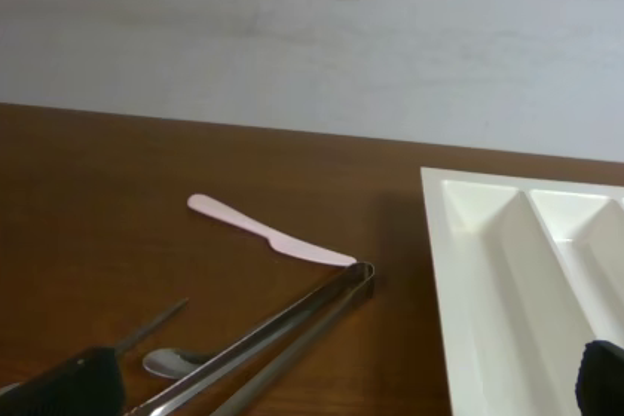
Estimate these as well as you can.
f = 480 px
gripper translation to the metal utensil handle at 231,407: 69 millimeters to the left / 151 millimeters down / 119 millimeters forward
